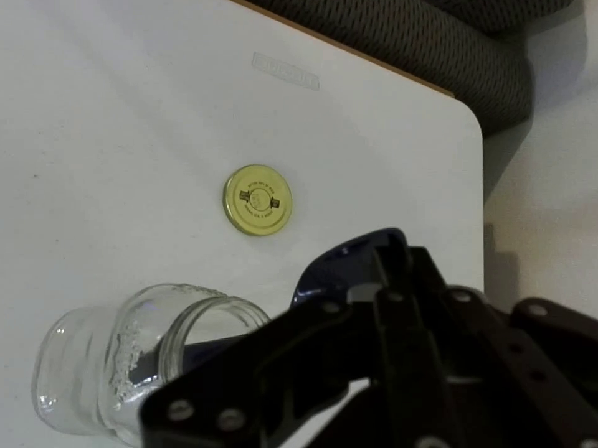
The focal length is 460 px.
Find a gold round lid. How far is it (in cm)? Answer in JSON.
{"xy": [257, 196], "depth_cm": 41.5}
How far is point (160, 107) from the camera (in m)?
0.385
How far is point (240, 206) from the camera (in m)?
0.404
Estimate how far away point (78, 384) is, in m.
0.320
